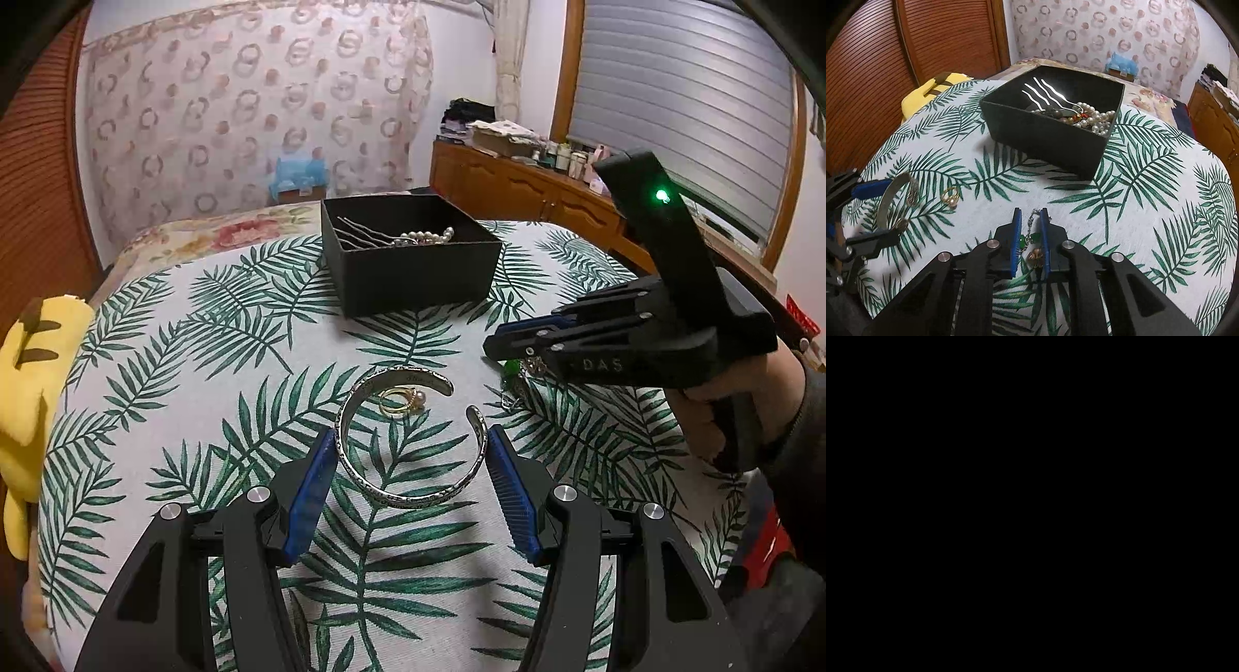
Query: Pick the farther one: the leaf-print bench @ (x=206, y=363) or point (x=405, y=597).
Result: the leaf-print bench @ (x=206, y=363)
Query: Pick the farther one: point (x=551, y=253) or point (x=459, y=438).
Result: point (x=551, y=253)
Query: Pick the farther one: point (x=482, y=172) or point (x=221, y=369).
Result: point (x=482, y=172)
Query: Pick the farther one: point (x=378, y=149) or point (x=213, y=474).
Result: point (x=378, y=149)
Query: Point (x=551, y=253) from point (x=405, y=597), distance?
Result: 40.4cm
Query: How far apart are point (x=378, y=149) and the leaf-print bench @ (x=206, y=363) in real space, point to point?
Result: 214.4cm
